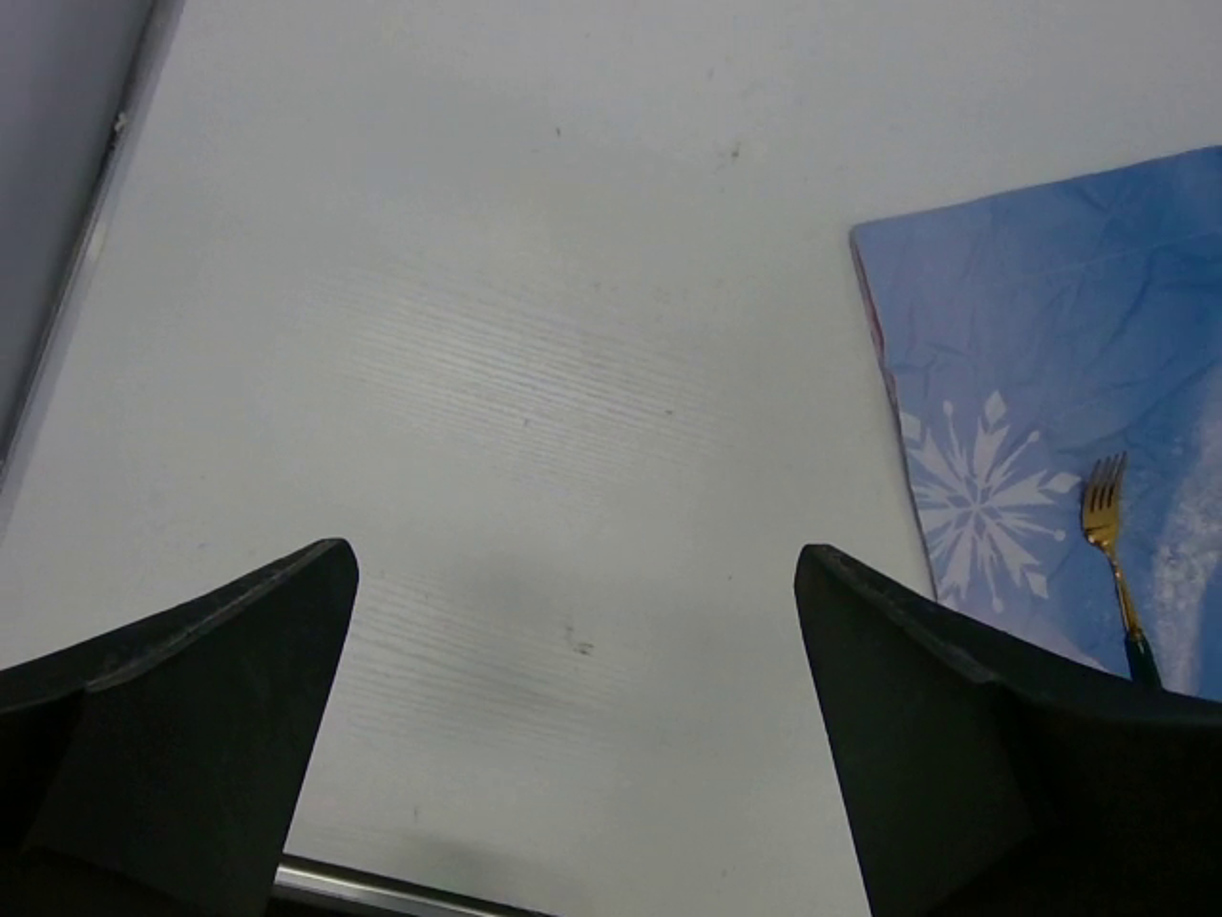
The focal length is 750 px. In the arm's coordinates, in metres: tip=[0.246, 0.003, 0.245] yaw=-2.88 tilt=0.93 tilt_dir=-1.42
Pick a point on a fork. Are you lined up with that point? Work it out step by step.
Fork: at (1100, 497)
Going straight down, the gripper lands at: (528, 521)
Gap right in the picture ≈ 0.320 m
Gap up in the picture ≈ 0.013 m
Picture right, in the arm's axes = (cos(yaw), sin(yaw)) = (cos(-2.88), sin(-2.88)) = (-0.966, -0.259)
Picture up, in the arm's axes = (-sin(yaw), cos(yaw)) = (0.259, -0.966)
Move = gap right * picture right + gap up * picture up = 0.320 * (-0.966, -0.259) + 0.013 * (0.259, -0.966) = (-0.306, -0.095) m
Target = tip + move = (0.246, 0.003) + (-0.306, -0.095) = (-0.060, -0.092) m
Length of the move = sqrt((-0.306)^2 + (-0.095)^2) = 0.320 m
Lined up (within 0.02 m)? 0.320 >= 0.02, so no
